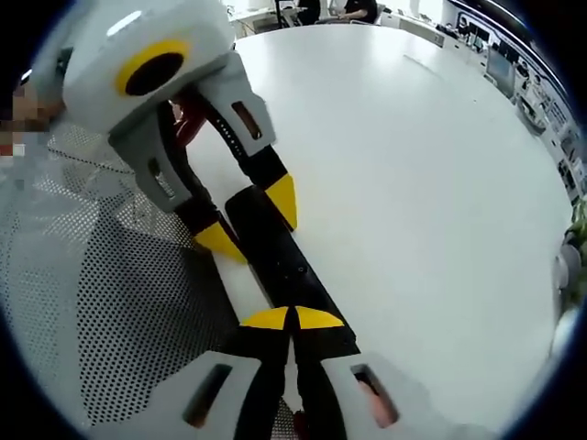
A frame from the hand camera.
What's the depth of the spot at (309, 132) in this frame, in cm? 20.8 centimetres
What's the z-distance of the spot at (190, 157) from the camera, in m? 0.219 metres
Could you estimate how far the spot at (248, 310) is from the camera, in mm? 142 millimetres
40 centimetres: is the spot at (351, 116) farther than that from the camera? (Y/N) N
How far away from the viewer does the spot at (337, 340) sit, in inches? 2.9 inches
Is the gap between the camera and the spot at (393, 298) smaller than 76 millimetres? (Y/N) N
